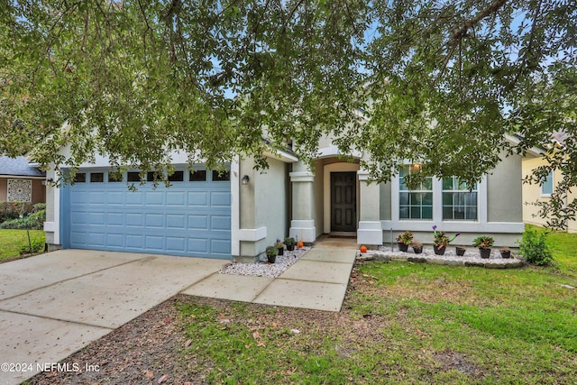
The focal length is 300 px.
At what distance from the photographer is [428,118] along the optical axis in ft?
15.2

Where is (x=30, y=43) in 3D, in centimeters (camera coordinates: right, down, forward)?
(-313, -180, 363)

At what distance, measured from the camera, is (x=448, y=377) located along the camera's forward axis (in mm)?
3014

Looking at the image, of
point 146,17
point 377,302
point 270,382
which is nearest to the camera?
point 270,382

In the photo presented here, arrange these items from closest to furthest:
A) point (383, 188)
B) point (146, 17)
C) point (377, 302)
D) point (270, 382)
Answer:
point (270, 382) → point (146, 17) → point (377, 302) → point (383, 188)

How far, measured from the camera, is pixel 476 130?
348 cm

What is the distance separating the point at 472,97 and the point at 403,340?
9.91 feet

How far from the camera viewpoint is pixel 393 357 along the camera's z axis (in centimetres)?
335

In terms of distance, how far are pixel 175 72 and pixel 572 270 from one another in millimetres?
9278

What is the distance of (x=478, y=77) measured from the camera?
343 centimetres

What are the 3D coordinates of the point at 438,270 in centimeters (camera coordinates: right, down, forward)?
(350, 183, 700)

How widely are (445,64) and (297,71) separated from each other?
1960 mm

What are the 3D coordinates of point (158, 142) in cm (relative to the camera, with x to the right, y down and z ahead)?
(-224, -87, 515)

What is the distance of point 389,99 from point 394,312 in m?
3.28

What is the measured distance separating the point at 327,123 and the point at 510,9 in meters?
2.73

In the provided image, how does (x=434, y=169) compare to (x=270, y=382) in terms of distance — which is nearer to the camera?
(x=270, y=382)

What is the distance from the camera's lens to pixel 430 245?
29.0 ft

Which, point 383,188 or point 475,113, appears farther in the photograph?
point 383,188

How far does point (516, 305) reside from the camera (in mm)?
4852

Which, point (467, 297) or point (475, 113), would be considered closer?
point (475, 113)

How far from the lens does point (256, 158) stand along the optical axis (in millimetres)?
4723

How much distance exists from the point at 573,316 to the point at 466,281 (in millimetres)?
1810

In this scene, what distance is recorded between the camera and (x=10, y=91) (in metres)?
4.54
